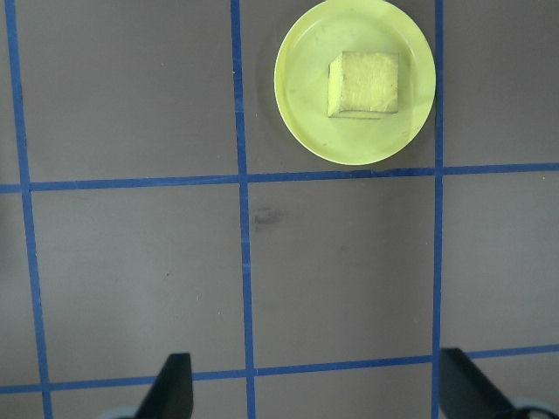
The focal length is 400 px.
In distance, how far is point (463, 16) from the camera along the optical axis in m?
0.471

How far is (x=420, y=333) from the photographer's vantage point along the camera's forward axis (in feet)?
1.682

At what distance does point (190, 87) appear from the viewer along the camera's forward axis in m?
0.454

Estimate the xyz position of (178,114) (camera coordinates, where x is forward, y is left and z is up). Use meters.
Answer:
(0.456, 0.118, 0.107)

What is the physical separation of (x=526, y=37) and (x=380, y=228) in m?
0.286

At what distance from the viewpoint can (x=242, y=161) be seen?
0.469m

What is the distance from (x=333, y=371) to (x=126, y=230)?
1.004ft

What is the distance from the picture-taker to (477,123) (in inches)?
19.19

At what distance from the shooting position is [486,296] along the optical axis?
0.515 metres

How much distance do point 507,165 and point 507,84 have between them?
9.8 centimetres

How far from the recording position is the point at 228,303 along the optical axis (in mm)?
487

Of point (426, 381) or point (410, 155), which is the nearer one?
point (410, 155)

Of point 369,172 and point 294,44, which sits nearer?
point 294,44

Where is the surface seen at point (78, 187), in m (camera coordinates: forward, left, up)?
(0.456, 0.231, 0.025)

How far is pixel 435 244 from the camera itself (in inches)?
19.71

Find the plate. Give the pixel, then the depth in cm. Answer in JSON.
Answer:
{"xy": [306, 113], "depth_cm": 46.4}

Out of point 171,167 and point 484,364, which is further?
point 484,364

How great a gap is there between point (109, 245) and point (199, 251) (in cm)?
10.3
